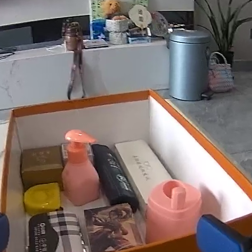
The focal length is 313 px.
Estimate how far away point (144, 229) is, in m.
0.354
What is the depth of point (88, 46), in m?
1.782
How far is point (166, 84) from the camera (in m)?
1.888
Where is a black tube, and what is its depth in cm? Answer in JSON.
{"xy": [114, 179], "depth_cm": 39.8}
